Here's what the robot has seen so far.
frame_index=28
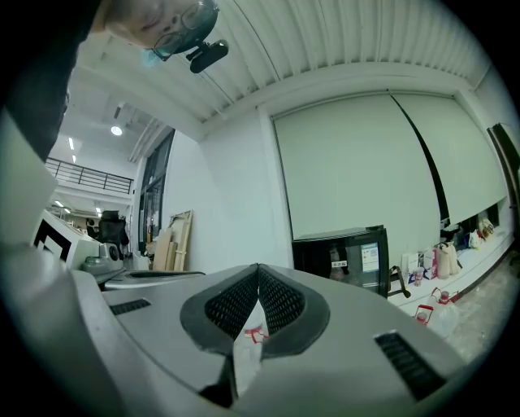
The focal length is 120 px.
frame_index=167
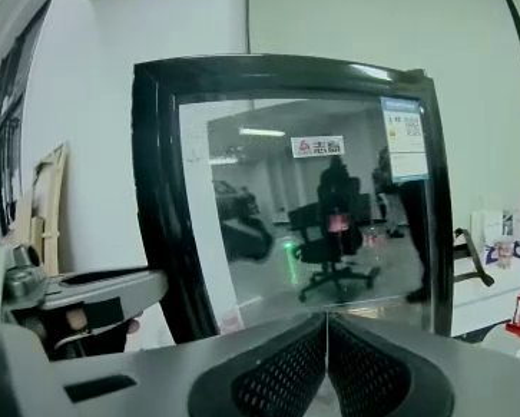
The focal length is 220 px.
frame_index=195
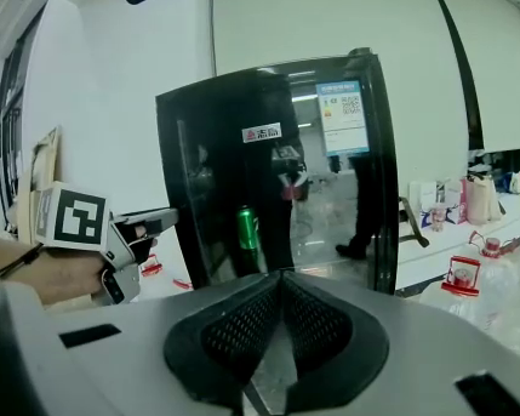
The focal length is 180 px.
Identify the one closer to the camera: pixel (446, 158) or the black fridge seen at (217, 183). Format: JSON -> {"value": "black fridge seen at (217, 183)"}
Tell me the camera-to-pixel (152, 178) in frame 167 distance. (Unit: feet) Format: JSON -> {"value_ft": 0.6}
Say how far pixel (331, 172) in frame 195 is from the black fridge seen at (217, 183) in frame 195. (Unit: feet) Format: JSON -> {"value_ft": 0.6}
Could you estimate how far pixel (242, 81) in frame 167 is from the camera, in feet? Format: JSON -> {"value_ft": 0.6}
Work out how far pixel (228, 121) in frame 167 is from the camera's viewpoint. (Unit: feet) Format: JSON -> {"value_ft": 0.7}
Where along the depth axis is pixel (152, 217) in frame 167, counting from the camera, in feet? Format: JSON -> {"value_ft": 0.6}
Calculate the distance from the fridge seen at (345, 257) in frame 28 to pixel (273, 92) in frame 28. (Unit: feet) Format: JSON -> {"value_ft": 6.5}
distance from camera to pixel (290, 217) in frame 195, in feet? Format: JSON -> {"value_ft": 1.0}
